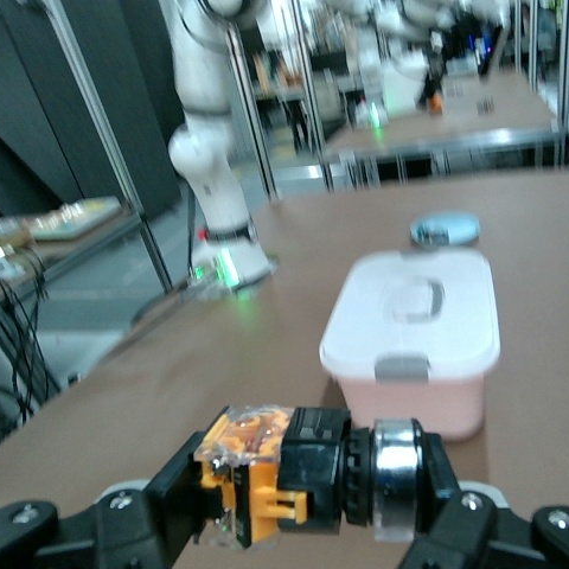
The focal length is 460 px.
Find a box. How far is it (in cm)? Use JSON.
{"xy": [410, 340], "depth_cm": 60.5}
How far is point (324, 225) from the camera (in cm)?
145.6
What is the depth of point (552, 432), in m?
0.631
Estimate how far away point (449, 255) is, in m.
0.796
